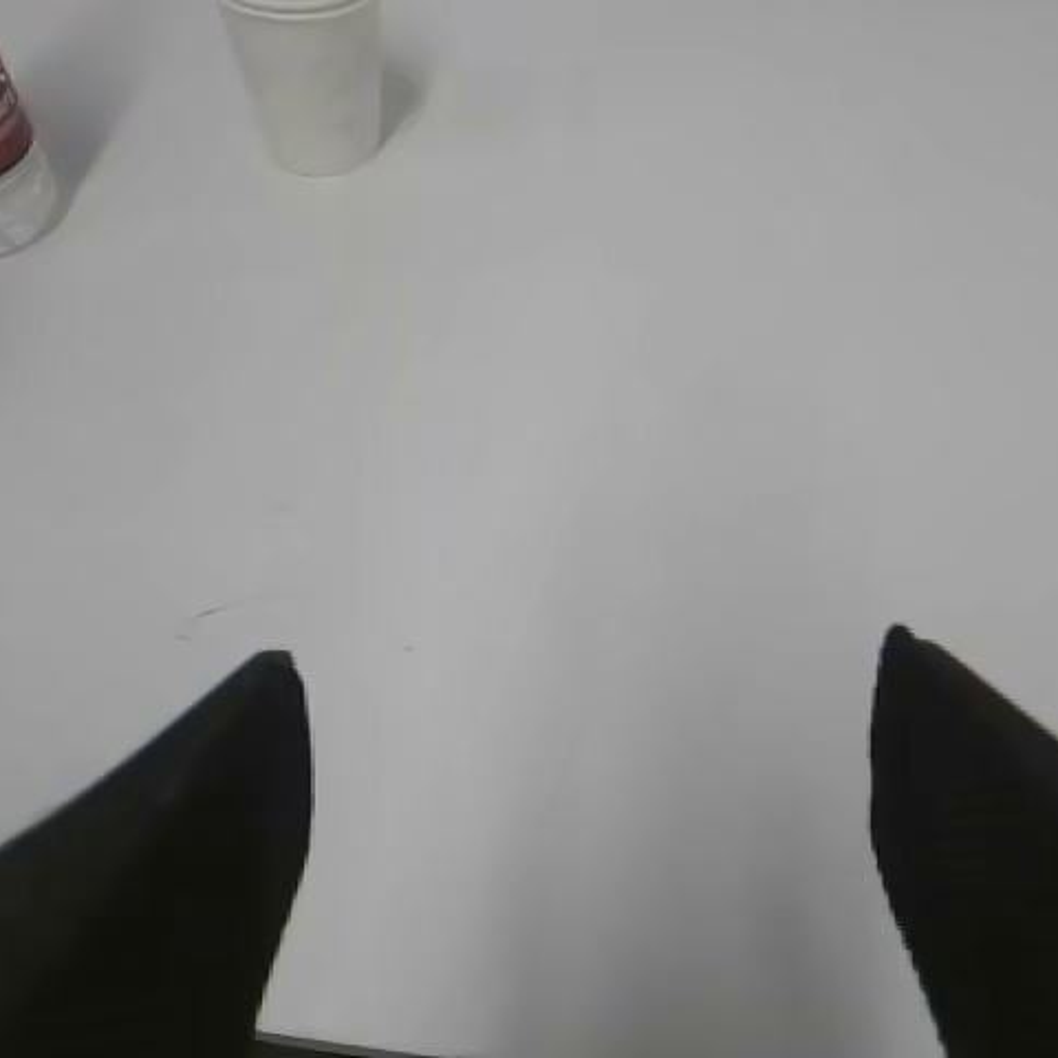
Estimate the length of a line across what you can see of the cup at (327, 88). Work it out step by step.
Physical span ≈ 5.7 cm
Endpoints: (250, 88), (382, 88)
Span in the image = 382 − 250 = 132 px
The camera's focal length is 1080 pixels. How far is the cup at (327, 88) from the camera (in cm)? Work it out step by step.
Distance = focal length × physical span / span in the image = 1080 × 5.7 / 132 = 46.6 cm
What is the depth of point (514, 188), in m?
0.51
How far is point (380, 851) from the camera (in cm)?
32.6
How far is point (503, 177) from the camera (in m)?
0.52
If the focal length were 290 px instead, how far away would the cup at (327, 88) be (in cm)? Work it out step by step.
Distance = focal length × physical span / span in the image = 290 × 5.7 / 132 = 12.5 cm
